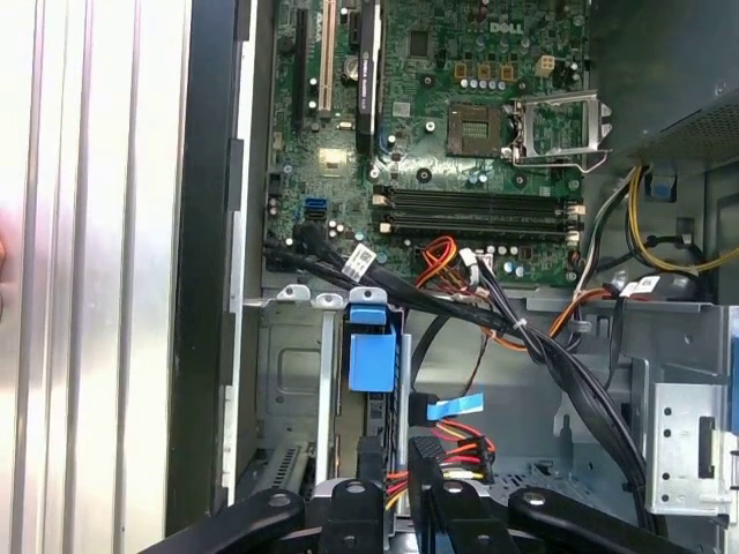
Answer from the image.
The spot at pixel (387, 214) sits 33.9 cm from the camera.
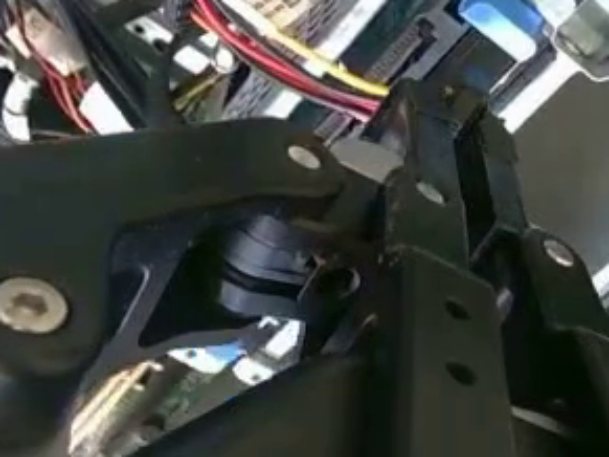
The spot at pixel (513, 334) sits 11.6 cm from the camera.
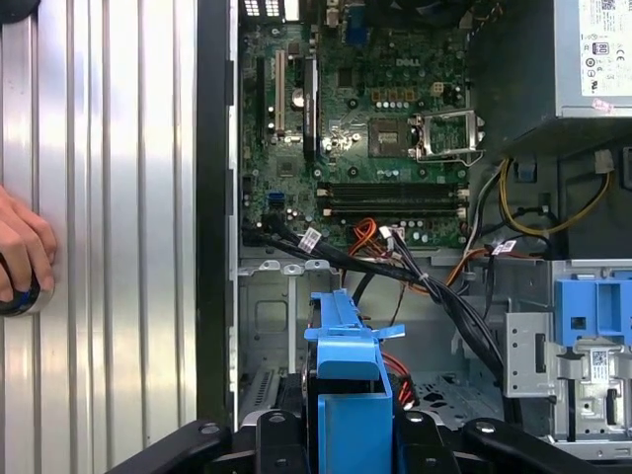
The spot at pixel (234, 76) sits 27.1 cm from the camera.
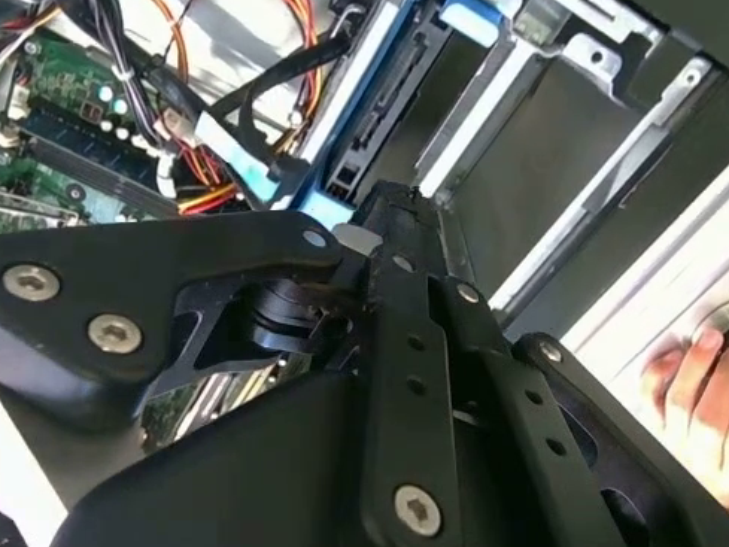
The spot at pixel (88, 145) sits 31.1 cm from the camera.
